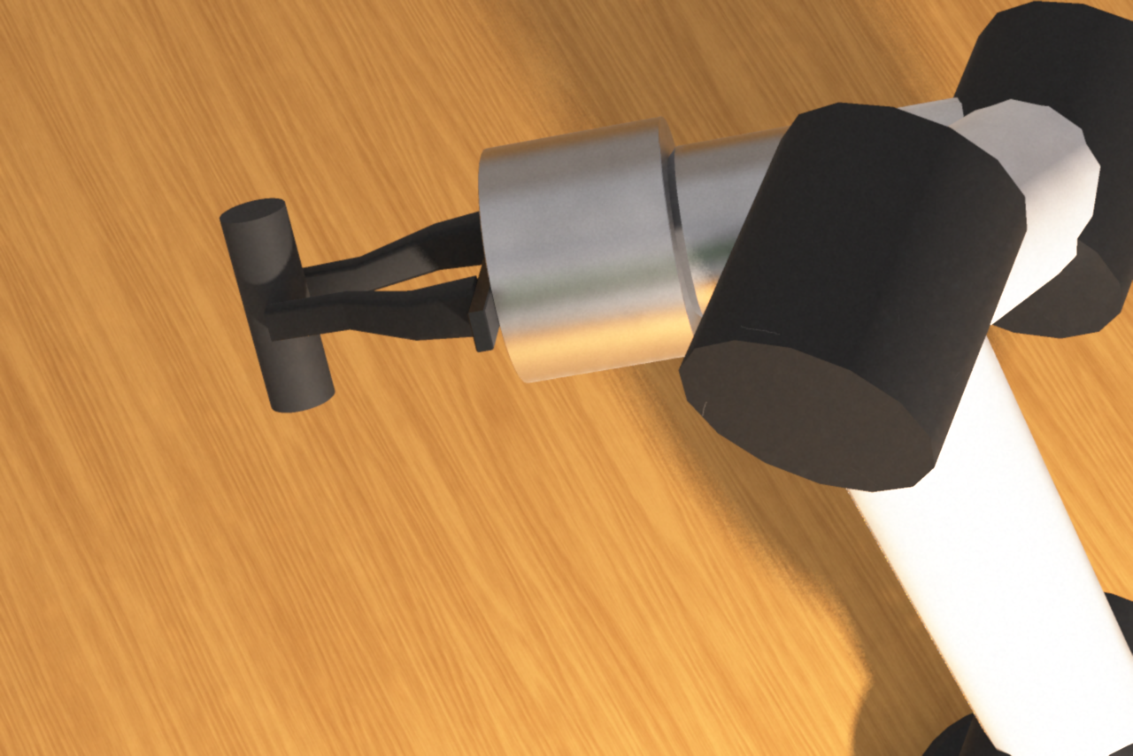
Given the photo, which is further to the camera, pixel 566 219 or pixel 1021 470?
pixel 566 219

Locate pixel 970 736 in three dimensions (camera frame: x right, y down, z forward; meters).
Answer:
(0.148, 0.132, 0.989)

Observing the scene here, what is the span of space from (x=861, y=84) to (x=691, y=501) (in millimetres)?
233

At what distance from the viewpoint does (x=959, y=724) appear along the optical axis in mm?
1106

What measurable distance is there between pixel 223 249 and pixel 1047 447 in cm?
38.4

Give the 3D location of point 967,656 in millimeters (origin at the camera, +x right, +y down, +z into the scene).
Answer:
(133, 93, 896)

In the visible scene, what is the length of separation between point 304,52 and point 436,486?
0.773ft

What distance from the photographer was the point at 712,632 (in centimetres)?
115.8

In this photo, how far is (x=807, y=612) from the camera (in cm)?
116.3

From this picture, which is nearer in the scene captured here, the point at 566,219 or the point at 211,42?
the point at 566,219

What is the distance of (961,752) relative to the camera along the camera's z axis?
991mm

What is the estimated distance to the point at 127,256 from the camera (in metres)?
1.24

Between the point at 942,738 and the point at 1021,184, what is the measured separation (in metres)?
0.35

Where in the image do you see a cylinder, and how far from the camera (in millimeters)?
[273, 282], 935 millimeters

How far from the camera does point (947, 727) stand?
1.11 meters

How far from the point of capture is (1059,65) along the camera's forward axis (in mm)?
884

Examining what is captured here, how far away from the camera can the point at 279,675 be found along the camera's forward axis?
114.6 centimetres
